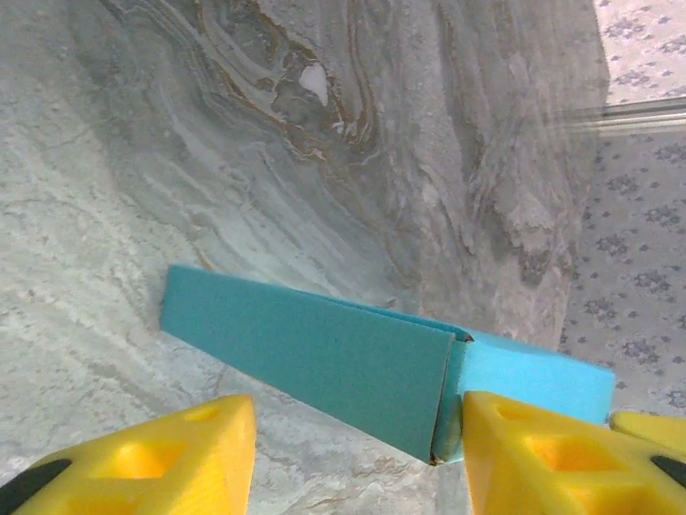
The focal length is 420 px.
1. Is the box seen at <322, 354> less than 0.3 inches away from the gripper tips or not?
No.
